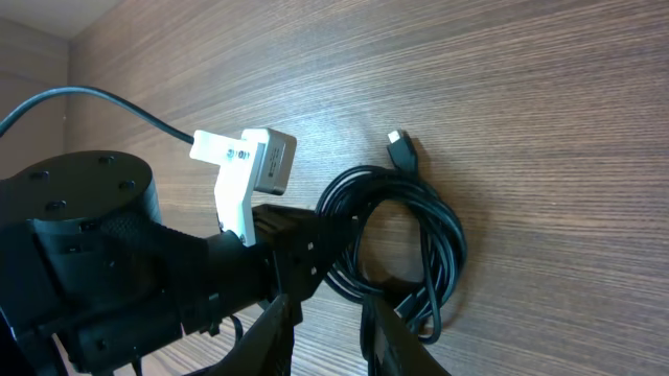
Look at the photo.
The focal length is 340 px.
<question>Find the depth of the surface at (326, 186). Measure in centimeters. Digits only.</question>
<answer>33.8</answer>
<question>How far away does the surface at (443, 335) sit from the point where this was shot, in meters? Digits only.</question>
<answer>0.267</answer>
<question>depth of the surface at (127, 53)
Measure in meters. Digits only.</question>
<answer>0.605</answer>
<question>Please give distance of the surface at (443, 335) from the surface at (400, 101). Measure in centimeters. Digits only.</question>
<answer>19.6</answer>
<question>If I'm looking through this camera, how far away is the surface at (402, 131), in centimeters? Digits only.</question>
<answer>29.3</answer>
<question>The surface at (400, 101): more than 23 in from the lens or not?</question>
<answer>no</answer>
